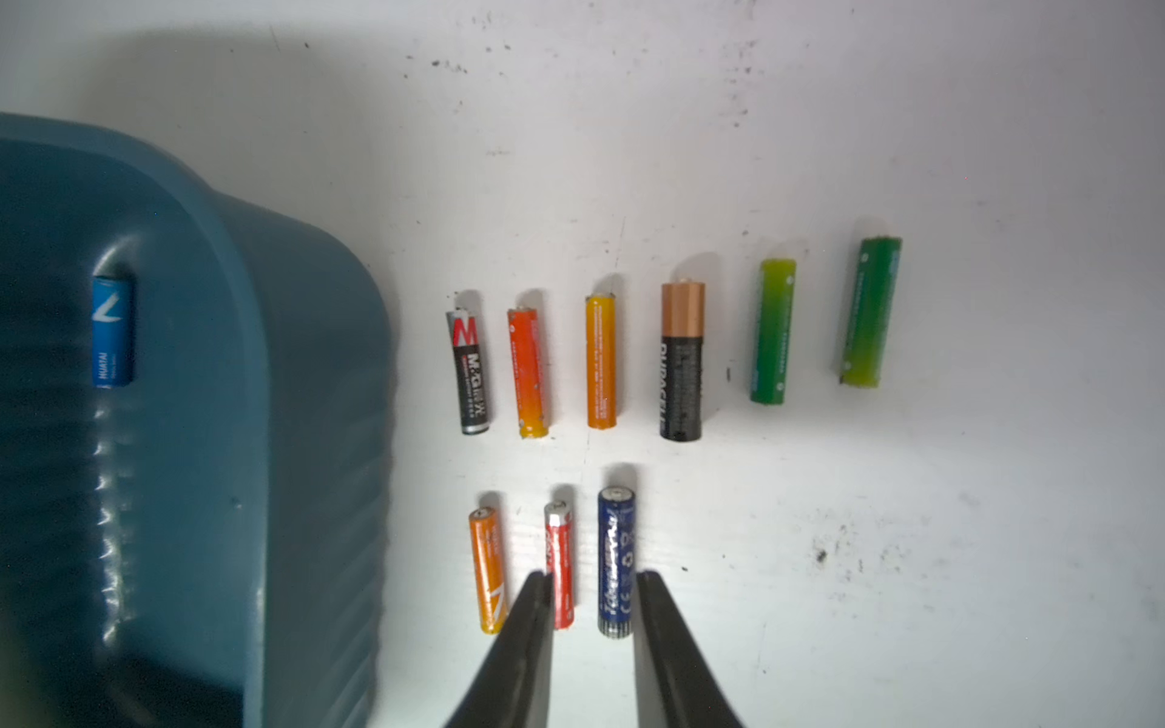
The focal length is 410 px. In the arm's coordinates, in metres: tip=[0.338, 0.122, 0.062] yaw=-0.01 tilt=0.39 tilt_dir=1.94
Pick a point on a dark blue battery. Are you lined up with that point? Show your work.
Dark blue battery: at (616, 498)
Spot straight below the gripper: (604, 506)
Offset right in the image ≈ 0.004 m
Offset up in the image ≈ 0.002 m
Image right, in the arm's axes = (cos(yaw), sin(yaw)) = (cos(-0.01), sin(-0.01)) = (1.000, -0.010)
Image up, in the arm's axes = (-sin(yaw), cos(yaw)) = (0.010, 1.000)
Move = offset right * image right + offset up * image up = 0.004 * (1.000, -0.010) + 0.002 * (0.010, 1.000) = (0.004, 0.002) m
Goal = tip + move = (0.338, 0.122) + (0.004, 0.002) = (0.342, 0.124) m
Length of the move = sqrt(0.004^2 + 0.002^2) = 0.004 m
Lined up (within 0.02 m)? 0.004 < 0.02, so yes
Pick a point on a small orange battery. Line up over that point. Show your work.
Small orange battery: at (523, 316)
Spot straight below the gripper: (604, 506)
Offset right in the image ≈ -0.029 m
Offset up in the image ≈ 0.061 m
Image right, in the arm's axes = (cos(yaw), sin(yaw)) = (cos(-0.01), sin(-0.01)) = (1.000, -0.010)
Image up, in the arm's axes = (-sin(yaw), cos(yaw)) = (0.010, 1.000)
Move = offset right * image right + offset up * image up = -0.029 * (1.000, -0.010) + 0.061 * (0.010, 1.000) = (-0.028, 0.061) m
Goal = tip + move = (0.338, 0.122) + (-0.028, 0.061) = (0.310, 0.183) m
Length of the move = sqrt((-0.028)^2 + 0.061^2) = 0.067 m
Lined up before moving (within 0.02 m)? 0.067 >= 0.02, so no
